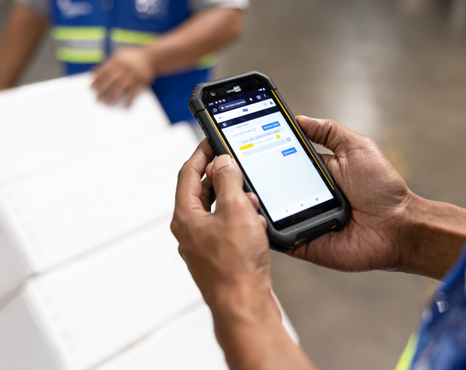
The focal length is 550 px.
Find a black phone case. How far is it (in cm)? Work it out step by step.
Position in the image: (219, 149)
Edge pixels: (205, 83), (321, 233)
Span in the image = sqrt((321 - 205)**2 + (233 - 83)**2) = 190 px
Physical span ~ 15.5 cm
Depth = focal length * physical span / span in the image = 550 * 15.5 / 190 = 44.9 cm
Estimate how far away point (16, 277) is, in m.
0.489
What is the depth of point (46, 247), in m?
0.488
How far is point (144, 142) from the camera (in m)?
0.567
